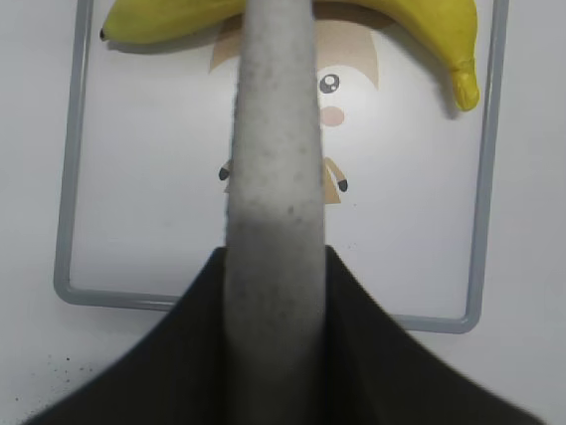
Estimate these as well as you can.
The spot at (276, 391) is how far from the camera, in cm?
8.3cm.
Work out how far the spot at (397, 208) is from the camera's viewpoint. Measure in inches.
10.2in.
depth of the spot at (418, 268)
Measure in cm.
26.2cm.
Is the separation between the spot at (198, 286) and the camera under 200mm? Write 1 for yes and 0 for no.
1
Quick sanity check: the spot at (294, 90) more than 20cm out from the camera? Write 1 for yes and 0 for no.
0
